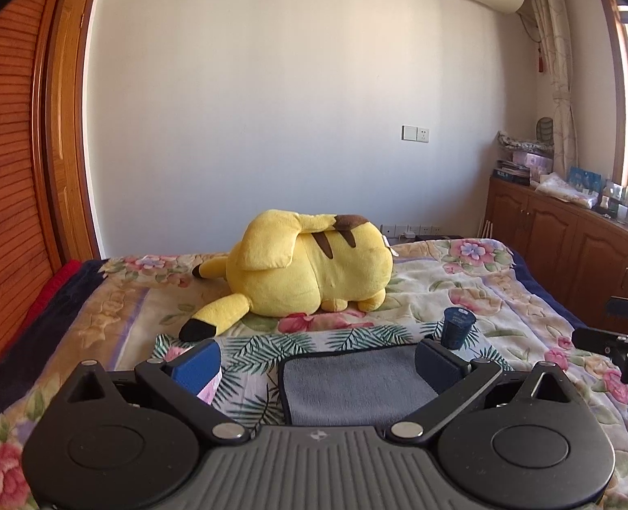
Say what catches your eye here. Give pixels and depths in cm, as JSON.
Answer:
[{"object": "leaf-print cloth", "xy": [277, 343], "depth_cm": 55.1}, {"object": "floral bedspread", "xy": [500, 282], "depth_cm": 82.5}, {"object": "yellow plush toy", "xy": [304, 266], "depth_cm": 65.2}, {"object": "grey towel", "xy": [354, 386], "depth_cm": 44.4}]

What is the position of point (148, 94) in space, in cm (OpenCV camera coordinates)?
(-89.6, -88.2, 129.1)

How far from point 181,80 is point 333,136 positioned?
35.03 inches

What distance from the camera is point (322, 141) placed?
5.034 ft

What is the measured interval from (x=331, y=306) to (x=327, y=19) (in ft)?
4.926

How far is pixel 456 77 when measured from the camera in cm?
143.8

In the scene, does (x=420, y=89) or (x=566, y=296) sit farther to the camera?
(x=420, y=89)

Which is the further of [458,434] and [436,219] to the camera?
[436,219]

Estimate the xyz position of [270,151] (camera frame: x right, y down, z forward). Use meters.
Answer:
(-0.230, -0.546, 1.526)

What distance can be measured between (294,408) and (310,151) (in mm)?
1395

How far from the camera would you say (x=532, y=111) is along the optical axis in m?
1.524

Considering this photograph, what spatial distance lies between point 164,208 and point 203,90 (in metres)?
0.688

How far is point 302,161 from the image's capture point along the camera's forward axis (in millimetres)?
1567

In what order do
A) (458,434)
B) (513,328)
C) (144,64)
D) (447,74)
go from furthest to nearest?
(447,74) → (144,64) → (513,328) → (458,434)

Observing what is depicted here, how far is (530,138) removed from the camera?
5.258 feet

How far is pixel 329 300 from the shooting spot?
68.6cm

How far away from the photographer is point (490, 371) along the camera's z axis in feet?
0.264

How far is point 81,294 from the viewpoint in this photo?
597 mm
